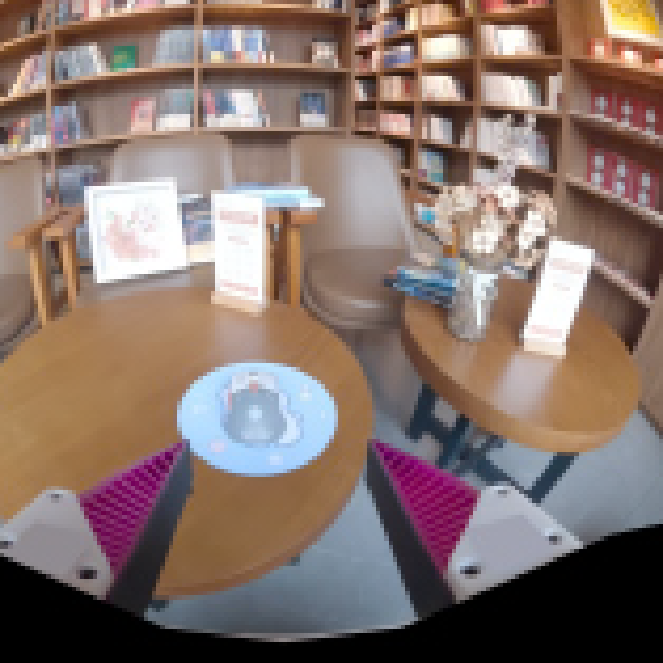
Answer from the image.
What's the distance from my viewpoint to the point at (483, 57)?
70.5 inches.
What is the depth value of the point at (479, 356)?
24.4 inches.
How far away does the point at (323, 145) sit from the point where this was shot?
48.3 inches.
Need depth of the point at (403, 386) from the camera.
55.3 inches.
